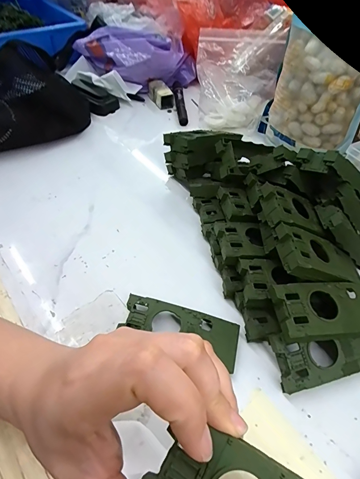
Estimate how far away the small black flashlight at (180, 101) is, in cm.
57.1
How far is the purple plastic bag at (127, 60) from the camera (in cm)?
57.8
